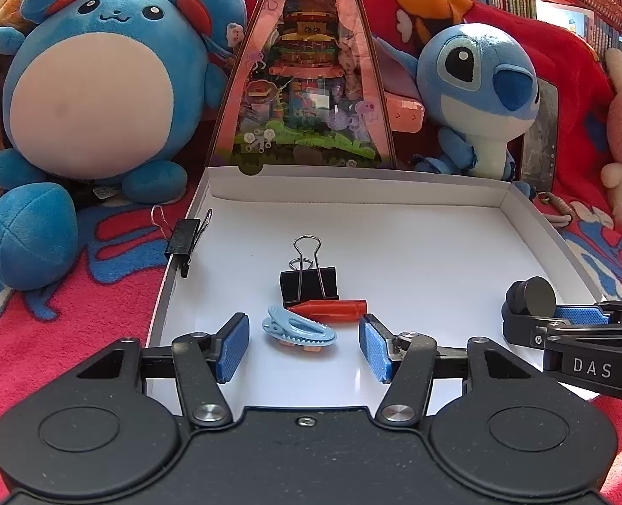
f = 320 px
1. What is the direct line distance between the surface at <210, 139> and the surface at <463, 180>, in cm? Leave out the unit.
24.1
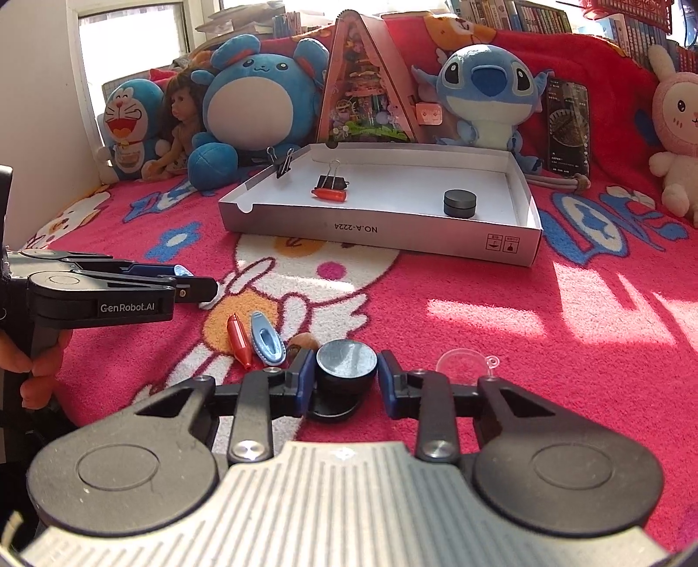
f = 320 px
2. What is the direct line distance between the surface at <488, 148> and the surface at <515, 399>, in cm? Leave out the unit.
40.2
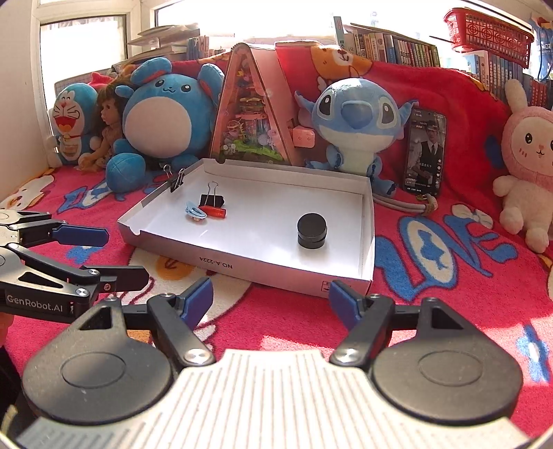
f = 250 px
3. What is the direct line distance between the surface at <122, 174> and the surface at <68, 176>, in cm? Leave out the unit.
28.2
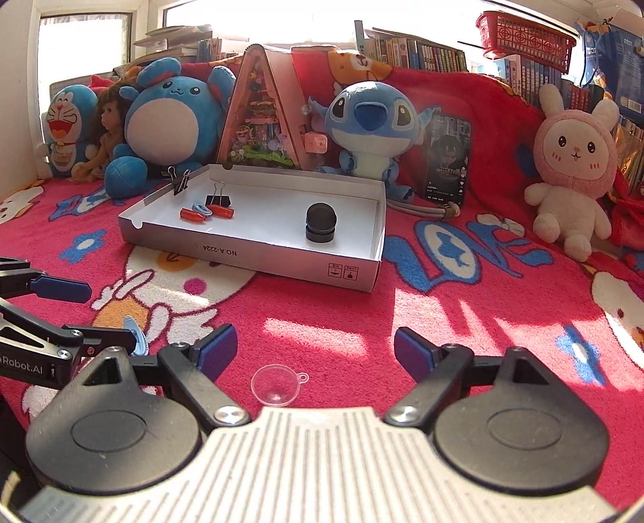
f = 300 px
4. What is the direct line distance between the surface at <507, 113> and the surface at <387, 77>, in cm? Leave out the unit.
23.2
